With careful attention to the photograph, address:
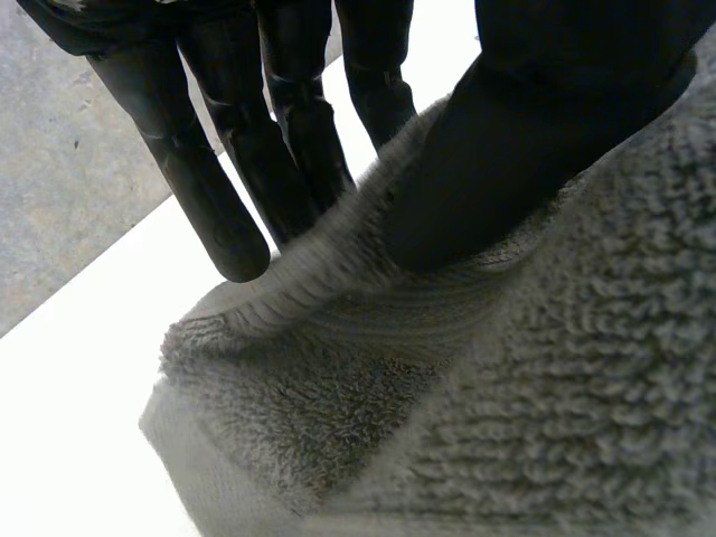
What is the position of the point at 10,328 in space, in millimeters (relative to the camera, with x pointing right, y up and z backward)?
(-371, -60, -463)

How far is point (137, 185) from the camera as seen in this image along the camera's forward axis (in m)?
0.497

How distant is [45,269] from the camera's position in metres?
0.468

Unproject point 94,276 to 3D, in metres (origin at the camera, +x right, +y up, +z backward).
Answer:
(-0.262, -0.005, -0.432)

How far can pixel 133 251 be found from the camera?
1.402ft

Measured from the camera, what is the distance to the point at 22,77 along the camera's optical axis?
423mm

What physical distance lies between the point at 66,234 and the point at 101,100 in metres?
0.148

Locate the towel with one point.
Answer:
(537,382)

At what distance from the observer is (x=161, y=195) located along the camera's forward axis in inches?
20.13

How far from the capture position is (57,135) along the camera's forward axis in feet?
1.468

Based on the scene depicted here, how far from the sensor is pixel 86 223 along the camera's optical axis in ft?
1.570

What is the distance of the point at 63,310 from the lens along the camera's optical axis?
403mm

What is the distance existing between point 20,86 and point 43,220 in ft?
0.430

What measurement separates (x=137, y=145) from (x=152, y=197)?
5.8cm

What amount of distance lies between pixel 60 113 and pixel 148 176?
9.9 centimetres
